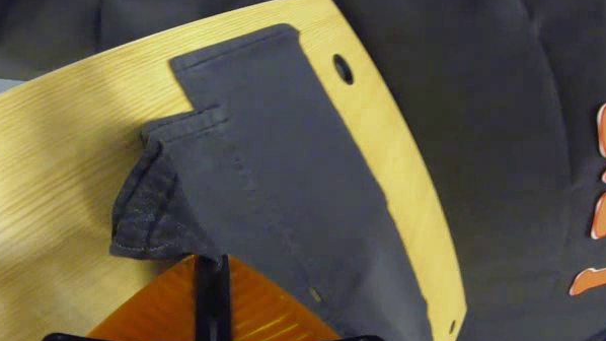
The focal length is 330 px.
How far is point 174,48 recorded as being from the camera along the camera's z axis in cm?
26.0

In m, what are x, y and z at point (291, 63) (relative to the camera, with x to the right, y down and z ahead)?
(-0.011, -0.153, 0.393)

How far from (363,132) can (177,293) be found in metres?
0.44

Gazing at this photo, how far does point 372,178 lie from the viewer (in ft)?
1.60

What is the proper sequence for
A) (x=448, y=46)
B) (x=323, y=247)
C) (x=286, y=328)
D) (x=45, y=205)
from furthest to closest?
(x=448, y=46) → (x=323, y=247) → (x=45, y=205) → (x=286, y=328)

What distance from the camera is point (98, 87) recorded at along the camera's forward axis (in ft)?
0.65

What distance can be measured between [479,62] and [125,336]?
0.66 metres

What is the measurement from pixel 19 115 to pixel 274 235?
0.821 feet

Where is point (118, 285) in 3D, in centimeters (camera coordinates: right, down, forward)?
(-12.1, 9.8, 18.8)

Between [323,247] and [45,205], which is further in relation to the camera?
[323,247]

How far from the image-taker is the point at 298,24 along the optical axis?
43.9 centimetres

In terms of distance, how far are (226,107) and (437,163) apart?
0.57m

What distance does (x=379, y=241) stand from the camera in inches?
18.52

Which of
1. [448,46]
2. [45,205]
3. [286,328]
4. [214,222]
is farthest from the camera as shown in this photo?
[448,46]

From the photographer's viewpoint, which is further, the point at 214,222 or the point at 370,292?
the point at 370,292

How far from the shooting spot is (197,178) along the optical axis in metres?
0.26

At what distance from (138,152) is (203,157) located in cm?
5.9

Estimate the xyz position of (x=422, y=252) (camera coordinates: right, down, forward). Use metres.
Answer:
(0.255, 0.195, 0.631)

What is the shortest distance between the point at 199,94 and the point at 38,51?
0.75 metres

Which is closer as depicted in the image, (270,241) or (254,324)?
(254,324)

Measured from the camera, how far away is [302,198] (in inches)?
13.97

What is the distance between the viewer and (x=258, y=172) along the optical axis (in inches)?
12.29

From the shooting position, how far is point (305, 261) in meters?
0.34
